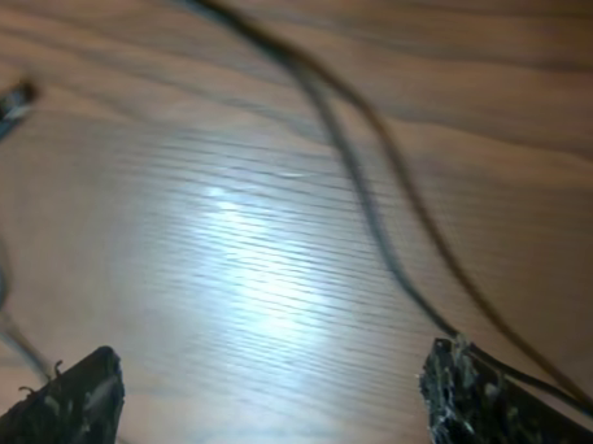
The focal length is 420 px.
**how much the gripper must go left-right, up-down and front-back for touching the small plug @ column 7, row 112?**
136mm to the left, 37mm up and 152mm forward to reach the small plug @ column 7, row 112.

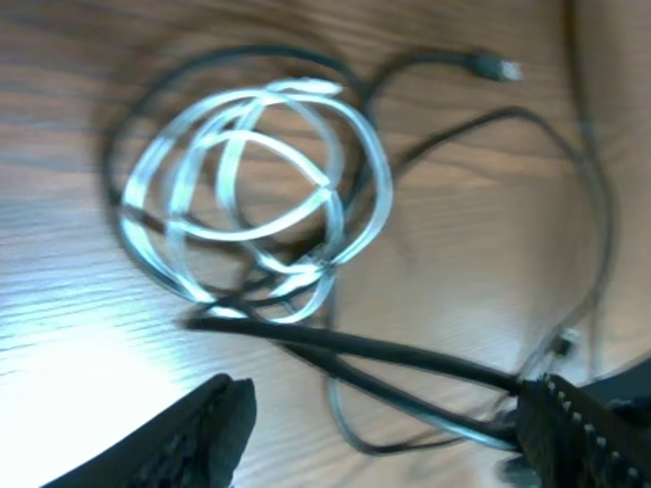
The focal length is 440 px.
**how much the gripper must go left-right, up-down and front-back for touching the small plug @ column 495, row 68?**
71mm to the right, 49mm up and 242mm forward to reach the small plug @ column 495, row 68.

